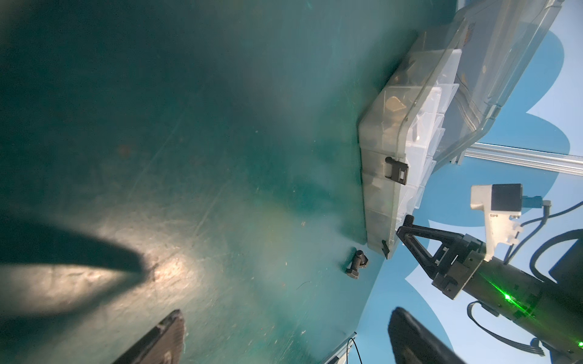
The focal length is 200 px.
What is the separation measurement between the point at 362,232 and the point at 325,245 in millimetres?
135

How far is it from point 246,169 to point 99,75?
7.1 centimetres

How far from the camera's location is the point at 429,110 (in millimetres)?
209

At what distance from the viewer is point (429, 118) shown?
216mm

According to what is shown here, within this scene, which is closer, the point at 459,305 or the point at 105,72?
the point at 105,72

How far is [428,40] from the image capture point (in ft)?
0.801

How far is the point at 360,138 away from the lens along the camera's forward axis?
21.9 centimetres

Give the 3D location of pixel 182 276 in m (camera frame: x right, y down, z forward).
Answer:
(-0.059, 0.046, 0.113)

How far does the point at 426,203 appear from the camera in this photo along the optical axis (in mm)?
692

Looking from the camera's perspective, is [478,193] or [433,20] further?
[433,20]

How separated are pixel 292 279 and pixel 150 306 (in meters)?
0.136

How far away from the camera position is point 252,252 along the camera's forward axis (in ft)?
0.496

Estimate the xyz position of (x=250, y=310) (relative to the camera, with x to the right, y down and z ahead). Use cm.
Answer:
(-3.3, 9.8, 17.4)

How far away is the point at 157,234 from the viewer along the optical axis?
0.314 feet

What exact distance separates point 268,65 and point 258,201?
3.05 inches

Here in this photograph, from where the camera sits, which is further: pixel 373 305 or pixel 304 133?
pixel 373 305

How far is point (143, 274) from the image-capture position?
0.097m
